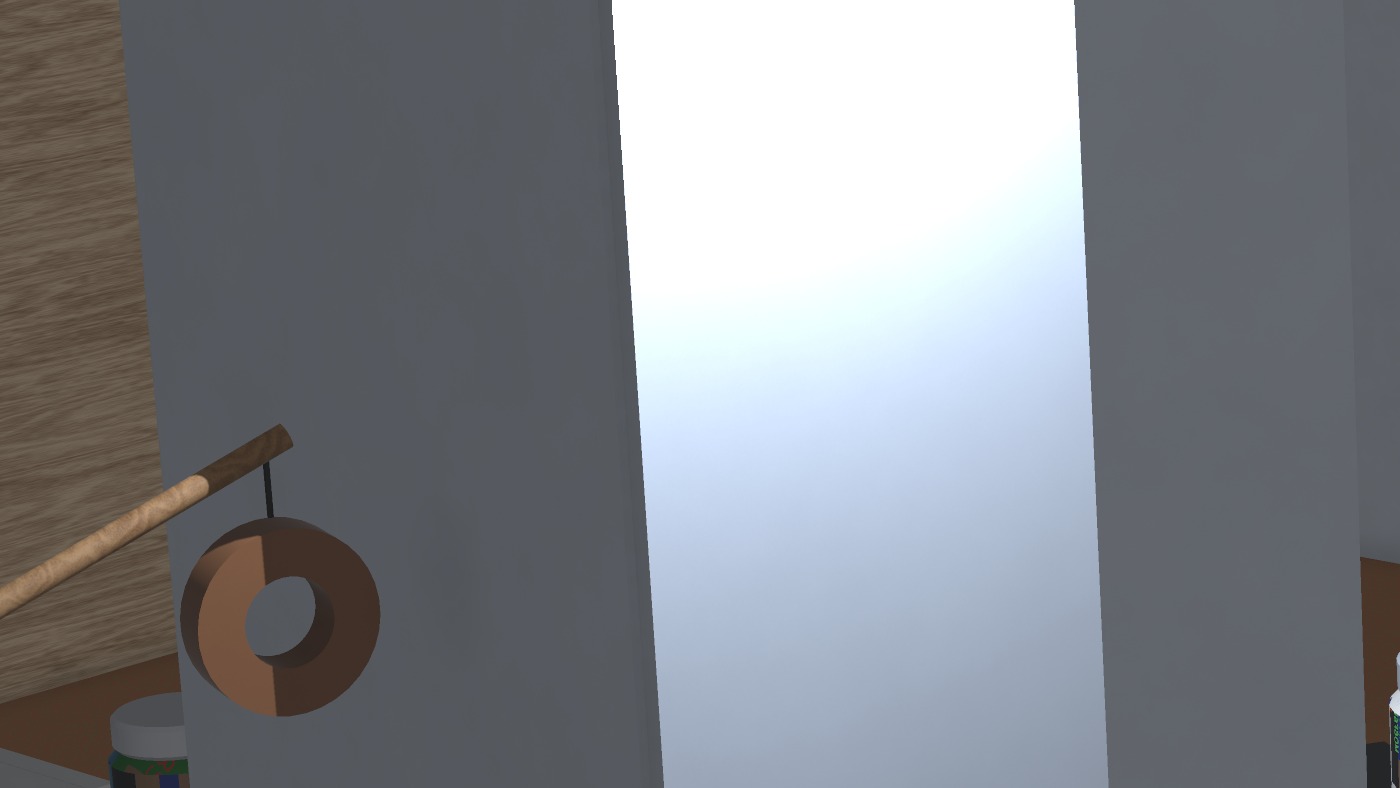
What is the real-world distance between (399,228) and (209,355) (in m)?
0.170

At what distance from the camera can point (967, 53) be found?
1.508 metres

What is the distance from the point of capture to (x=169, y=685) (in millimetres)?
5108

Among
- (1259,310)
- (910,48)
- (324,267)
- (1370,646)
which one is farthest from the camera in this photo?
(1370,646)

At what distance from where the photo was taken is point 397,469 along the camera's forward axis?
1.597m

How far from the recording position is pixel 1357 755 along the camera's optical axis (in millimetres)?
1975

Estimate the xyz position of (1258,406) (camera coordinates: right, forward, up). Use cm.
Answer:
(23.7, 193.1, -0.5)

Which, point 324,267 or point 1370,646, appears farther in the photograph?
point 1370,646

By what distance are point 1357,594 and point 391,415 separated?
541 mm

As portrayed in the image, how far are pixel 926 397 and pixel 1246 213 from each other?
42.8cm

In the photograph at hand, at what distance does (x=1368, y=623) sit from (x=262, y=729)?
11.320 ft

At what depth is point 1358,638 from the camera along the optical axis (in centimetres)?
196.4

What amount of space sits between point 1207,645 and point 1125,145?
22.1 centimetres

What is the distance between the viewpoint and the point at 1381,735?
4652mm

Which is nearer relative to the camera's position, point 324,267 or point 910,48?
point 910,48

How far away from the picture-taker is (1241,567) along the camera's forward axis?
1945 mm

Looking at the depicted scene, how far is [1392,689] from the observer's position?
480.5cm

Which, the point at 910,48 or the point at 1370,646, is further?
the point at 1370,646

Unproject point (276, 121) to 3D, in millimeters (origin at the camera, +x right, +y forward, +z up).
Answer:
(-151, 1629, 97)

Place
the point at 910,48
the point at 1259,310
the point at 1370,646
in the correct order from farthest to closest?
the point at 1370,646 → the point at 1259,310 → the point at 910,48

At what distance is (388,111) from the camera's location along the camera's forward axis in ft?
5.110

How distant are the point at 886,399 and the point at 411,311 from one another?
0.569 feet

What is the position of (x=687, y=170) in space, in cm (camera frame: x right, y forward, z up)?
(-0.4, 145.5, 7.1)
